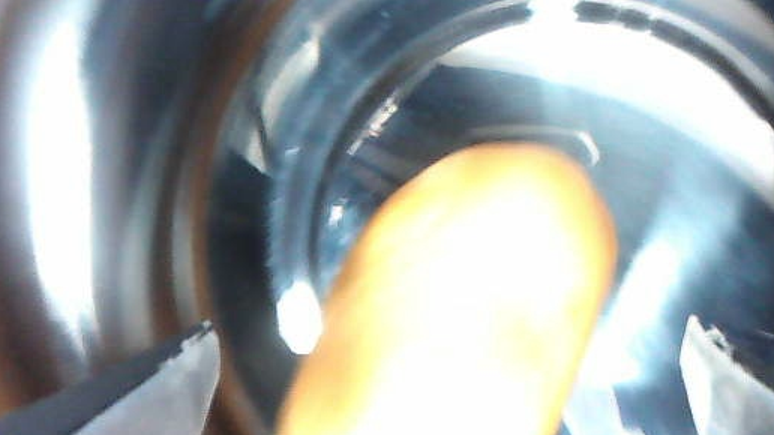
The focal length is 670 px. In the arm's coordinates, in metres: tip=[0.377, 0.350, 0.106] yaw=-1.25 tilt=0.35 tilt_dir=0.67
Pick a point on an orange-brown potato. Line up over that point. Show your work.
Orange-brown potato: at (453, 335)
Going straight down, the gripper lands at: (464, 343)
Gap right in the image ~ -0.001 m
Gap up in the image ~ 0.004 m
Image right, in the arm's axes = (cos(yaw), sin(yaw)) = (cos(-1.25), sin(-1.25)) = (0.315, -0.949)
Image up, in the arm's axes = (-sin(yaw), cos(yaw)) = (0.949, 0.315)
Move = gap right * image right + gap up * image up = -0.001 * (0.315, -0.949) + 0.004 * (0.949, 0.315) = (0.003, 0.002) m
Goal = tip + move = (0.377, 0.350) + (0.003, 0.002) = (0.380, 0.352) m
Length of the move = sqrt(0.003**2 + 0.002**2) = 0.004 m
Lined up before the move (within 0.02 m)? 0.004 < 0.02, so yes
